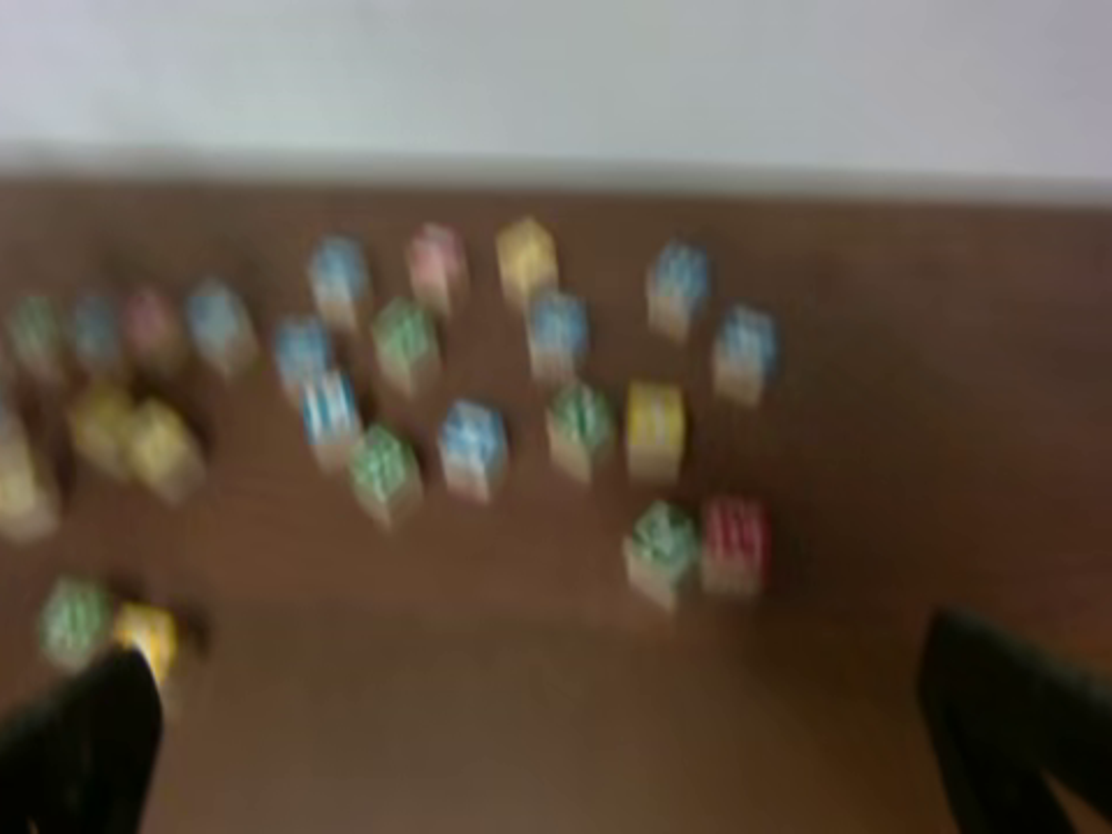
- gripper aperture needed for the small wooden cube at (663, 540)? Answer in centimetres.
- 3.6 cm.
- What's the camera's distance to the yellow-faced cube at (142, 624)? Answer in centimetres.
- 41.0 cm.
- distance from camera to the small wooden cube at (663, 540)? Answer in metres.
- 0.405 m.
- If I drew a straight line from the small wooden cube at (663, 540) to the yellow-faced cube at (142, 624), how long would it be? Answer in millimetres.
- 288 mm.
